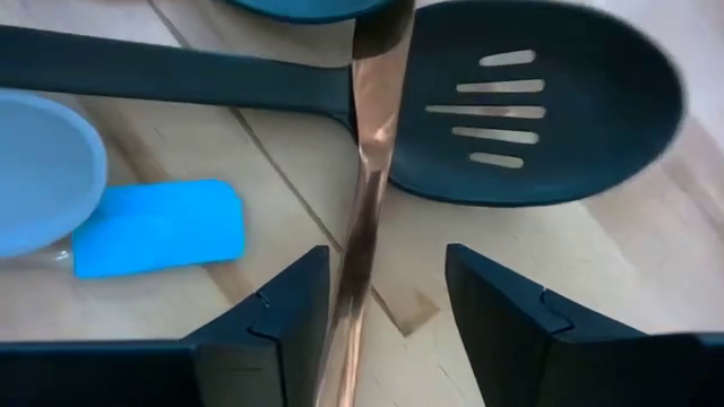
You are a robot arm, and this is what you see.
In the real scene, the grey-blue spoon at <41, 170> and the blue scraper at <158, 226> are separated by 40mm, point to point.
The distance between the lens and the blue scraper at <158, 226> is 132mm.
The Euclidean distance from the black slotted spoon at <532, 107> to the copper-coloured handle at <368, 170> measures 64mm.
